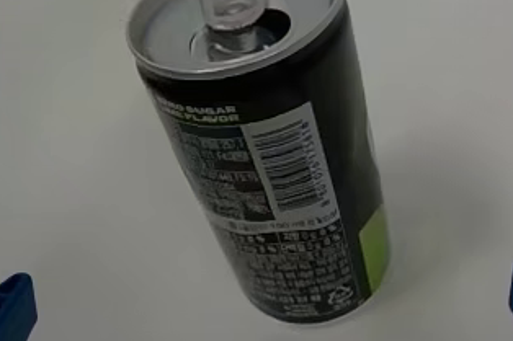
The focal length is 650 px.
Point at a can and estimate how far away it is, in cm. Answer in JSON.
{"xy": [260, 87], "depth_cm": 13.6}
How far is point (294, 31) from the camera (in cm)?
14.0
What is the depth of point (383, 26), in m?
0.30
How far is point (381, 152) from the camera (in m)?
0.24
